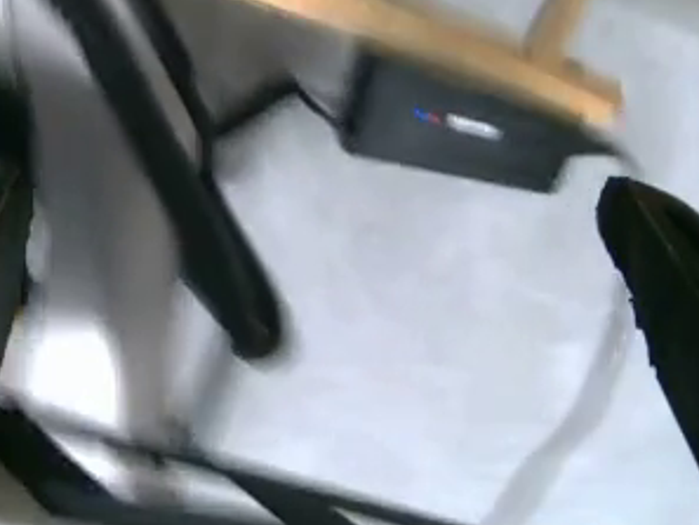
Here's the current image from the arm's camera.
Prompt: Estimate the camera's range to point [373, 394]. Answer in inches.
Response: 36 in

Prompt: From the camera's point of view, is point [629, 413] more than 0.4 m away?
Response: yes

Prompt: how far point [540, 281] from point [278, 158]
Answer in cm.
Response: 33 cm

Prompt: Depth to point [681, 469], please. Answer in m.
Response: 1.09 m

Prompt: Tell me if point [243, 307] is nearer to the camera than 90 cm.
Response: yes

